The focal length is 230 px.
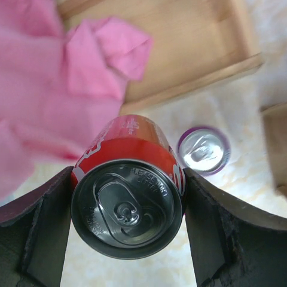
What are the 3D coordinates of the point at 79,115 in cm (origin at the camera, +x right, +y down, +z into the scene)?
(-9.8, -4.3, 35.2)

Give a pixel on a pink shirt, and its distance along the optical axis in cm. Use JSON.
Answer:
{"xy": [5, 90], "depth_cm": 25.8}

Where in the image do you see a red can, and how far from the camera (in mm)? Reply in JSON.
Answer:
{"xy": [128, 209], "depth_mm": 111}

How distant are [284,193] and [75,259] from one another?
0.405 m

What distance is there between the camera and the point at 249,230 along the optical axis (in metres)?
0.065

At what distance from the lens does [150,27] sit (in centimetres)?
40.8

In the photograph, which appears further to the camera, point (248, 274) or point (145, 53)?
point (145, 53)

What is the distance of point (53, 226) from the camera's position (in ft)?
0.316

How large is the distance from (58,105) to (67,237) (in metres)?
0.264

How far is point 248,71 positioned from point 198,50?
3.70 inches

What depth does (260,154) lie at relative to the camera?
0.379 metres

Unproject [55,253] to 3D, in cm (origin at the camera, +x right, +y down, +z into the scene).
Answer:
(-3.9, 4.9, 10.0)

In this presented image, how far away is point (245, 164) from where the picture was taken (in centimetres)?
38.5

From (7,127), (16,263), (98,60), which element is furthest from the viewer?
(98,60)

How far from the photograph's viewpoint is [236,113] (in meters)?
0.386

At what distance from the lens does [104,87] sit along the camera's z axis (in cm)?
38.0

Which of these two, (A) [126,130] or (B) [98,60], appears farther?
(B) [98,60]

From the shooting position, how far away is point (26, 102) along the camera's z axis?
11.50 inches

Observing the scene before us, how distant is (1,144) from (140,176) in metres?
0.143
